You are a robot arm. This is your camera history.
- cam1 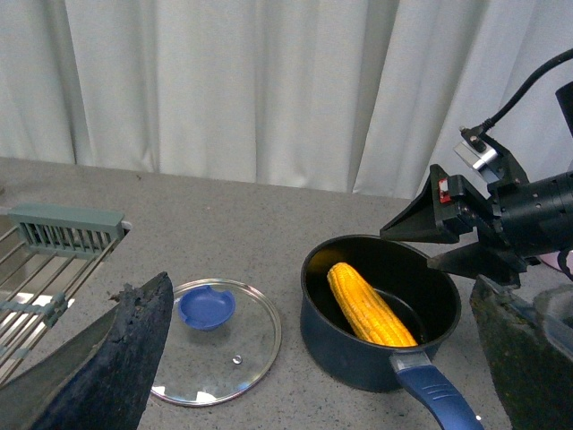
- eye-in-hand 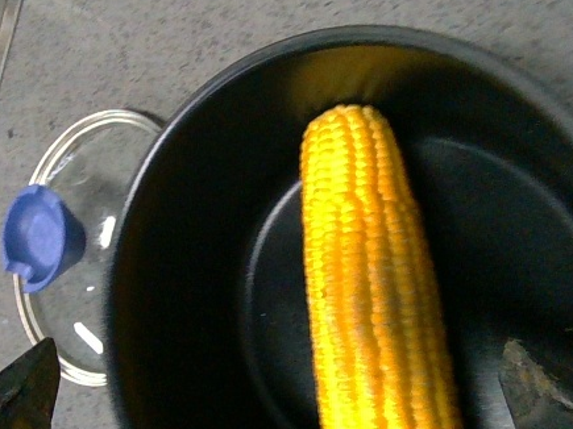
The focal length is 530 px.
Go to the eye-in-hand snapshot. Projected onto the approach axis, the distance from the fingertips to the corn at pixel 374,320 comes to 7 cm.
